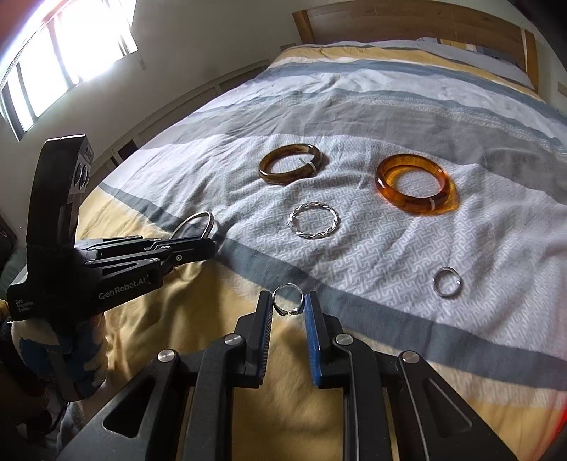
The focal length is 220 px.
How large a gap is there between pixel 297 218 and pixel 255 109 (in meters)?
0.403

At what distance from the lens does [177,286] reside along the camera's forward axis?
0.172 m

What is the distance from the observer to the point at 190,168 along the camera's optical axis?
30.7 cm

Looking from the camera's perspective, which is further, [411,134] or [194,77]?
[194,77]

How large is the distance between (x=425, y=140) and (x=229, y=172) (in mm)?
251

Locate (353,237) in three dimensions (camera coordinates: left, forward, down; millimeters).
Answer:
(-48, 158, -3)

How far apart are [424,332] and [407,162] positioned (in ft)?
0.550

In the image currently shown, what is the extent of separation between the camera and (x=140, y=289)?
0.102 m

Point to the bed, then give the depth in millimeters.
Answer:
[390,255], 141 millimeters

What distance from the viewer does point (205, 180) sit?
0.879ft

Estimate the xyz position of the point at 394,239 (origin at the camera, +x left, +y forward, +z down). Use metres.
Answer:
(-0.078, 0.148, -0.001)

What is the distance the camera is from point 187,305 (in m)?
0.156

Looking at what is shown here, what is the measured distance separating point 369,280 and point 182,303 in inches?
5.65

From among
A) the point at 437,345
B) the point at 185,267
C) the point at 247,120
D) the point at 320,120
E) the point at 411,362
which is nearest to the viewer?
the point at 411,362

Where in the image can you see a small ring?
[289,300]

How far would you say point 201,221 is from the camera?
22.1 centimetres

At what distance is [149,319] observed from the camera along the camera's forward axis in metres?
0.152

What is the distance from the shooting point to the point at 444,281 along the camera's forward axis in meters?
0.116

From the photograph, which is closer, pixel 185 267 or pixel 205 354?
pixel 205 354
